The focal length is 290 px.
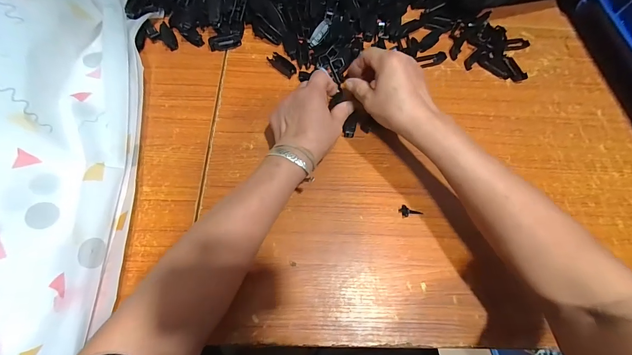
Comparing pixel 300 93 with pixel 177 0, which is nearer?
pixel 300 93

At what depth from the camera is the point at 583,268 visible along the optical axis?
9.08 inches

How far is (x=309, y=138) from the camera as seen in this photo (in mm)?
326

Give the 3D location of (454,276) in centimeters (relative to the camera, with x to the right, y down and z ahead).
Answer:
(16.6, 11.9, 34.9)

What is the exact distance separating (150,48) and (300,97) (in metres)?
0.292

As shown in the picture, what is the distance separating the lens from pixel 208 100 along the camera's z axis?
424mm

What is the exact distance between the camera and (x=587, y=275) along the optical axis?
22.8 centimetres

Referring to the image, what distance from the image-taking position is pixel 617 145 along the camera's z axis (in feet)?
1.417

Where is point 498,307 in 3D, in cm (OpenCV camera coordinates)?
(22.7, 16.2, 36.1)

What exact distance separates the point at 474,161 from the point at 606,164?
0.967 ft

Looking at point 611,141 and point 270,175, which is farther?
point 611,141

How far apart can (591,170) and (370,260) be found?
1.139 feet

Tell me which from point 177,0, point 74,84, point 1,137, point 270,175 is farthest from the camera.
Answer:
point 177,0

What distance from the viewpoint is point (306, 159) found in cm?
32.1

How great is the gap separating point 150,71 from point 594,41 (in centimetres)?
72.2

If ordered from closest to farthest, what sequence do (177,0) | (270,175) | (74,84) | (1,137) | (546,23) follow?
(270,175) → (1,137) → (74,84) → (177,0) → (546,23)

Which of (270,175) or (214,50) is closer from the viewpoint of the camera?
(270,175)

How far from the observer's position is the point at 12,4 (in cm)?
34.4

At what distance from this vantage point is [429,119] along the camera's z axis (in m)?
0.301

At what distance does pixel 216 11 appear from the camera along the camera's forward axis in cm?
43.9

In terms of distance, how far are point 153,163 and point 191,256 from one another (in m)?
0.204

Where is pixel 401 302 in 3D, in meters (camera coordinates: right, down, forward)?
(0.099, 0.146, 0.339)

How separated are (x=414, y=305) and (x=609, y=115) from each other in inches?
17.07
